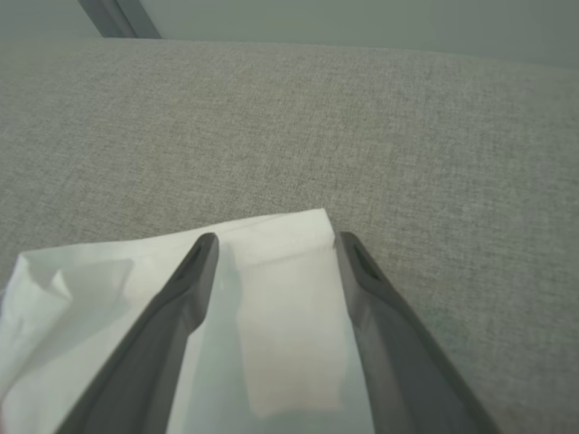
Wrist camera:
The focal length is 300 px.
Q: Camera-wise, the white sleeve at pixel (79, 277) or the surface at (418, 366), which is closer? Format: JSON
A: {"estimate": "surface at (418, 366)"}
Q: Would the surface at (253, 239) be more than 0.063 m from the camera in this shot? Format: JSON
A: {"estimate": true}
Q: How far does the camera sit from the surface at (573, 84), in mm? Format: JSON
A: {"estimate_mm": 133}
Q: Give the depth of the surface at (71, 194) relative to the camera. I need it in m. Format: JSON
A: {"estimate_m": 0.129}
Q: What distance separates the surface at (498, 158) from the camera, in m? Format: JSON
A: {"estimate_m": 0.118}
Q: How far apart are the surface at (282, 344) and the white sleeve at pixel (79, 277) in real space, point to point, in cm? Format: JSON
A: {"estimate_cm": 7.3}
